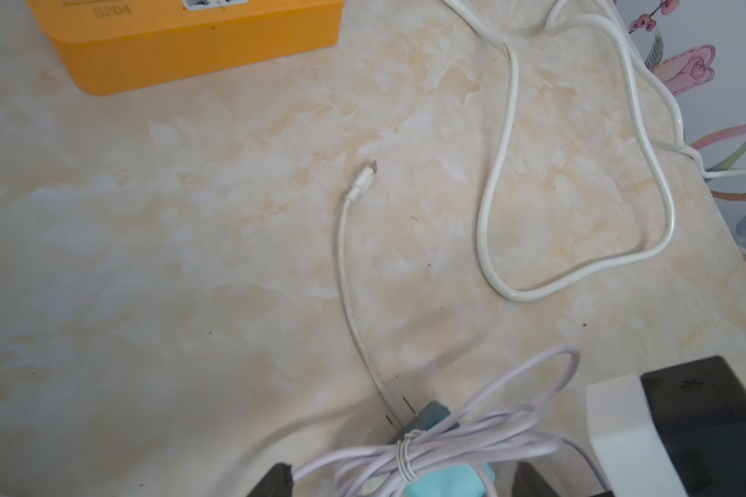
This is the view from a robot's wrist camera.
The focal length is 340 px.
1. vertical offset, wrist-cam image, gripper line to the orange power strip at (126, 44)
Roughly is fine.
Up 12 centimetres
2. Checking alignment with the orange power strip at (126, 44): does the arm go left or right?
Left
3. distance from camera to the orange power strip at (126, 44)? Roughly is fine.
16 centimetres
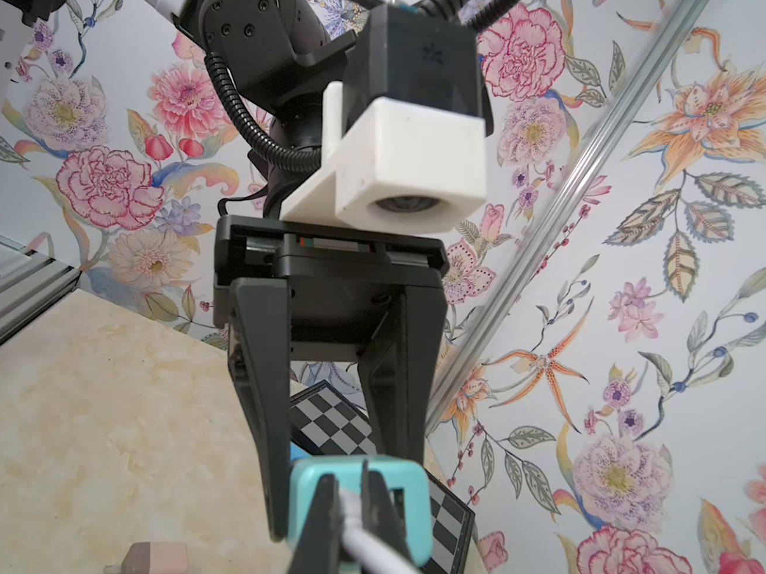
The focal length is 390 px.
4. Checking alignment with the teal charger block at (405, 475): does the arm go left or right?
Right
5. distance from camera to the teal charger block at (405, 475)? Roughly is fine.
12 centimetres
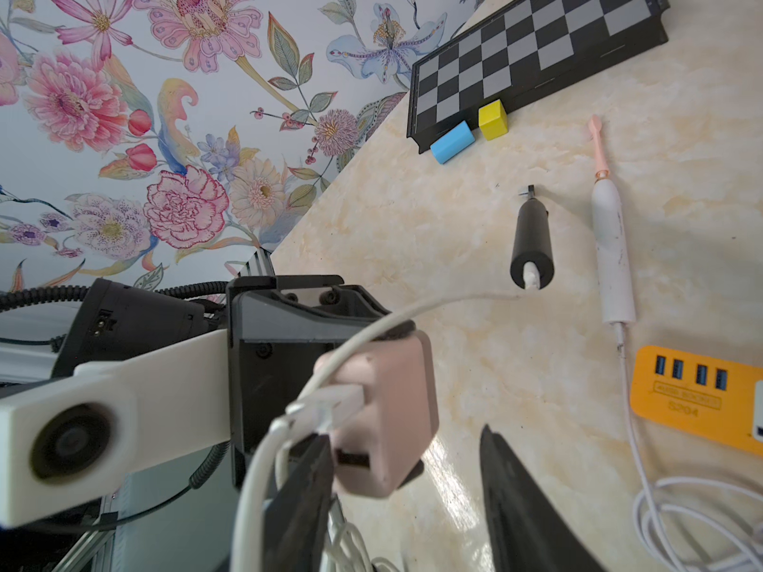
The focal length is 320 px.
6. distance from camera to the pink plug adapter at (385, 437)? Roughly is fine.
9 centimetres
